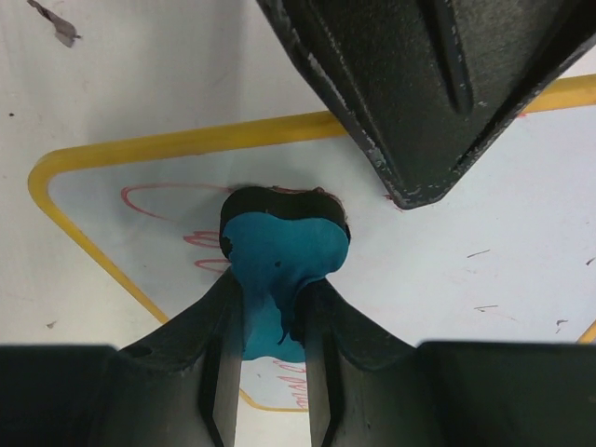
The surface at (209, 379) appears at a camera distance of 6.8 centimeters.
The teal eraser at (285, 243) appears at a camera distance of 11.6 centimeters.
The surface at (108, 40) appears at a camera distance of 17.6 centimeters.
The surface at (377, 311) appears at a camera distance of 17.1 centimeters.
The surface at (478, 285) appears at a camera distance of 16.5 centimeters.
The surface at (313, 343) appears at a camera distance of 9.8 centimeters.
